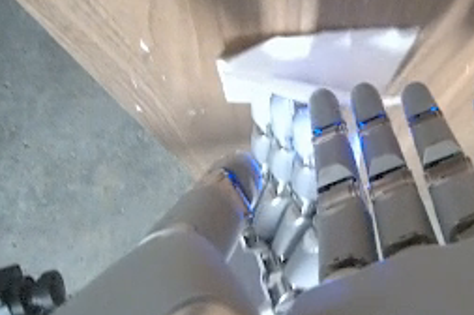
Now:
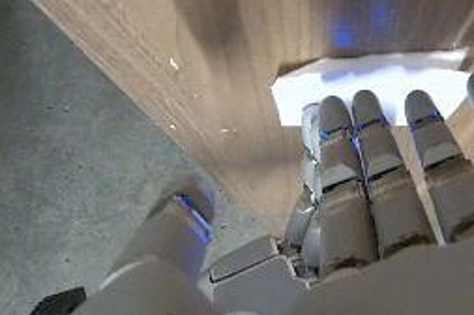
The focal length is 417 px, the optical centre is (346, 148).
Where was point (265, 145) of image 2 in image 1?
[233, 126]
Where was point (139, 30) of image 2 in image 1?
[110, 12]
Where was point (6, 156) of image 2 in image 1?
out of view
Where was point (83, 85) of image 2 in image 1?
[25, 59]
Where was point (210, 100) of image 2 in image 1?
[180, 82]
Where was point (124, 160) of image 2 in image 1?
[74, 139]
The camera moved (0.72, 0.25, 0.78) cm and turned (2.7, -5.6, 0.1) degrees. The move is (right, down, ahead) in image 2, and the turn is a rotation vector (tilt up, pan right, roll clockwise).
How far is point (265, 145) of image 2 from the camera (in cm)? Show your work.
Same point in image 1: (233, 126)
Lens distortion: small
Corrected for the turn = (233, 126) rotated by (-2.7, 5.6, -0.1) degrees = (276, 146)
Parallax in x = 276 - 265 = 11 px
Pixels from centre = 276 - 346 = -70 px
Depth = (focal length × move right - pixels from centre × move ahead) / parallax = (417 × 0.72 - (-70) × 0.78) / 11 = (300.24 - (-54.6)) / 11 = 354.84 / 11 = 32.3 cm
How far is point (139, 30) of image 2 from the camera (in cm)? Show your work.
Same point in image 1: (110, 12)
Lens distortion: small, but non-square pixels can throw off triangulation
Estimated depth ≈ 17.9 cm
